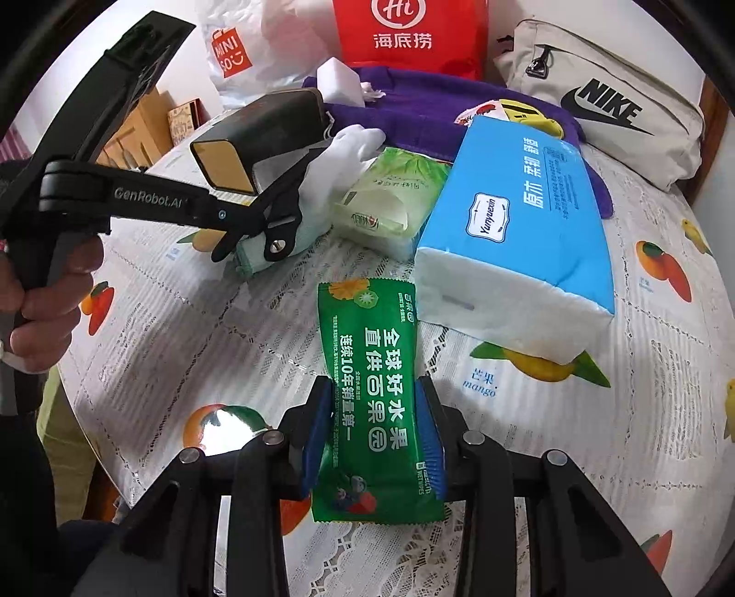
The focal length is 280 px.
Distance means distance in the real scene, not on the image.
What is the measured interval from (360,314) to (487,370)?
68mm

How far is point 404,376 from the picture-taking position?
116mm

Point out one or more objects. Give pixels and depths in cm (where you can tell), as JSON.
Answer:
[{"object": "green wipes packet", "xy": [375, 394], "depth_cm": 11.0}, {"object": "worktop", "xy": [597, 459]}]

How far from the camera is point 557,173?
0.379 feet

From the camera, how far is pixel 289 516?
0.10 metres

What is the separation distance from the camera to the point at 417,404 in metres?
0.10

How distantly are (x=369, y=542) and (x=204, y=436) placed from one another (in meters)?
0.10

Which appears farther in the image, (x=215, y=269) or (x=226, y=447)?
(x=215, y=269)

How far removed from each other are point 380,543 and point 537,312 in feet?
0.39

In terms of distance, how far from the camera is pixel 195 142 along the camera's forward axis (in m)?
0.19

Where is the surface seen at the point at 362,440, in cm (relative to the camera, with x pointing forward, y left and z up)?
(10.1, 0.4, -4.9)

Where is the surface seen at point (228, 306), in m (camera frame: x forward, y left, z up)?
(0.161, 0.090, 0.004)

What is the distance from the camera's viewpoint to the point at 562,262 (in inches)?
3.53

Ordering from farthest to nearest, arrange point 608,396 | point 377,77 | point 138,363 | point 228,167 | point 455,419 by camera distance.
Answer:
point 377,77
point 228,167
point 138,363
point 608,396
point 455,419

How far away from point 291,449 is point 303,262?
125mm

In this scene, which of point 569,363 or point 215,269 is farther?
point 215,269

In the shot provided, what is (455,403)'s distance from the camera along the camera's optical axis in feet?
0.40

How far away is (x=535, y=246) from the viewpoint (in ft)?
0.31
